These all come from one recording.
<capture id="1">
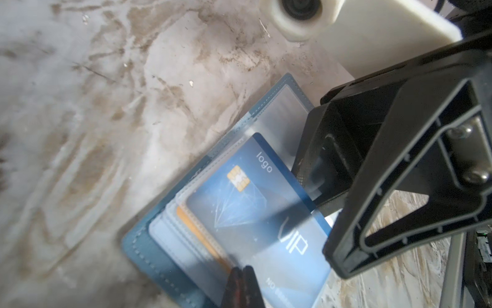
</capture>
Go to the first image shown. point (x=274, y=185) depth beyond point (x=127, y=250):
0.036 meters.
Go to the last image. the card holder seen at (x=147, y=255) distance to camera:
0.080 meters.
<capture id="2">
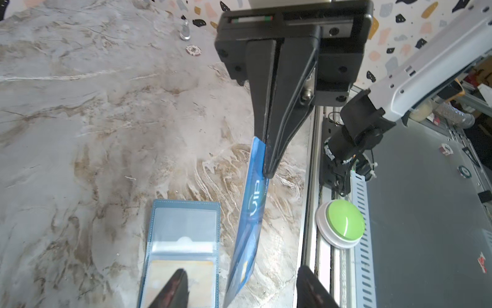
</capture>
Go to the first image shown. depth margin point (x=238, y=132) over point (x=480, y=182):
0.048 meters.
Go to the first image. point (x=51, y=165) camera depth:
0.078 meters.
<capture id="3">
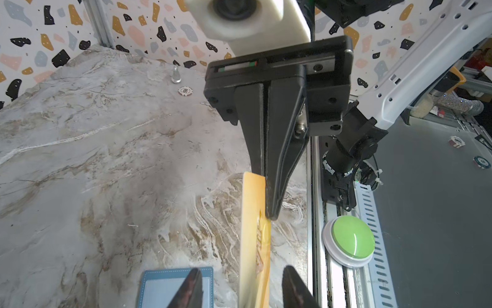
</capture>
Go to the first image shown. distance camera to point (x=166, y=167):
0.102 meters.
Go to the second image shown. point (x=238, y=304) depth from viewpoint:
0.291 meters.
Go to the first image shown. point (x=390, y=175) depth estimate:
0.079 meters.
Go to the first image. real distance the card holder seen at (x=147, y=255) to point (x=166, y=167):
0.038 meters.
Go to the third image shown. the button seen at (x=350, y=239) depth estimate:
0.365 meters.
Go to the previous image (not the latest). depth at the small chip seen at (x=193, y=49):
0.562 meters.
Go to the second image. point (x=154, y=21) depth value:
0.579 meters.
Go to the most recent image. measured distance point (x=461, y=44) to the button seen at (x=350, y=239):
0.310 meters.
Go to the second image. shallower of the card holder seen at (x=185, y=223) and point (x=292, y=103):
Point (x=292, y=103).
